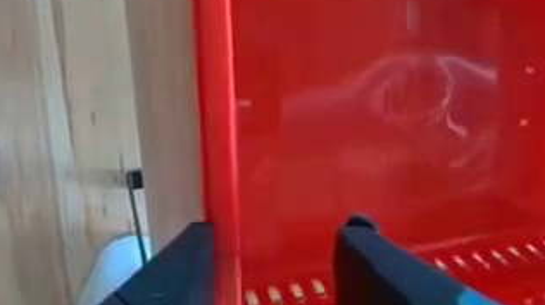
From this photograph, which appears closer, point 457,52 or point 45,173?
point 457,52

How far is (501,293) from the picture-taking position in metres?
0.17

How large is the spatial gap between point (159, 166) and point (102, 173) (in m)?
0.15

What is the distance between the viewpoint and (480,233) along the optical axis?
0.20 metres

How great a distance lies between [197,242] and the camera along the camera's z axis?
0.302 ft

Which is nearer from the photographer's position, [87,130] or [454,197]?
[454,197]

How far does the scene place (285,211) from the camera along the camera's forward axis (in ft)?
0.56

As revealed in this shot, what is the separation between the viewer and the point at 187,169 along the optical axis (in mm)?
167

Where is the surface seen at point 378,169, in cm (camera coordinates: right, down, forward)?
(3.3, 0.5, 17.8)

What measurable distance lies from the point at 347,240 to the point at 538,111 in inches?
4.87

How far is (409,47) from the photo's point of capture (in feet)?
0.56

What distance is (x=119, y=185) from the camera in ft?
1.04

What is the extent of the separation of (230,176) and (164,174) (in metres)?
0.08

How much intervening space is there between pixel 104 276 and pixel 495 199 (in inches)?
8.83

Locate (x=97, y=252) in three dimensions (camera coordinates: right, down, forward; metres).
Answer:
(-0.104, 0.059, 0.322)

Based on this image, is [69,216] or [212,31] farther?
[69,216]

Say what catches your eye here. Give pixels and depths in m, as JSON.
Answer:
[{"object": "shelf", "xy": [149, 43], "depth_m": 0.157}]

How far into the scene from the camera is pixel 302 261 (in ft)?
0.58
